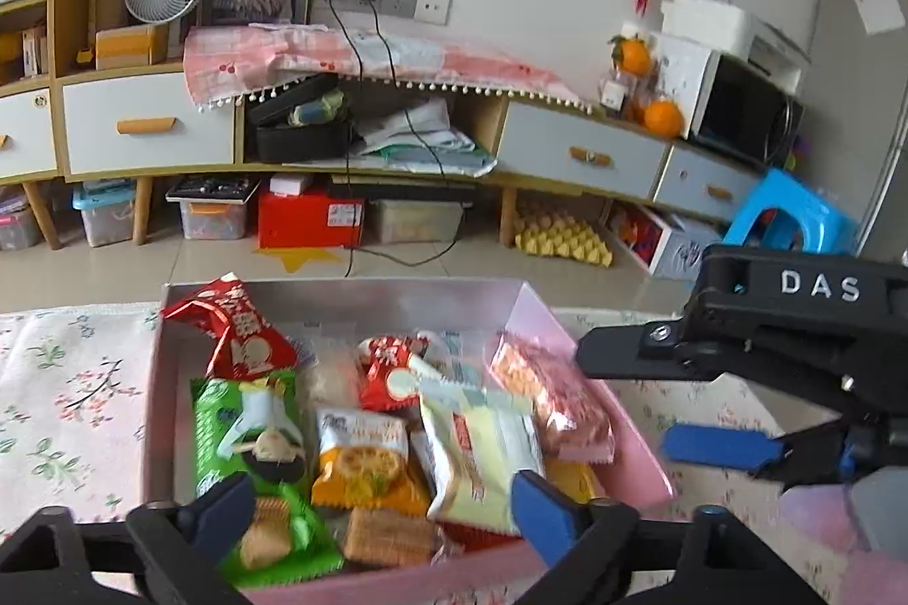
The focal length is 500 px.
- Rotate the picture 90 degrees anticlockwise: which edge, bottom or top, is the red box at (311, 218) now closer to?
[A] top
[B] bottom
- B
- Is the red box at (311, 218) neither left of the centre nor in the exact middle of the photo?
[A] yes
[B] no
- B
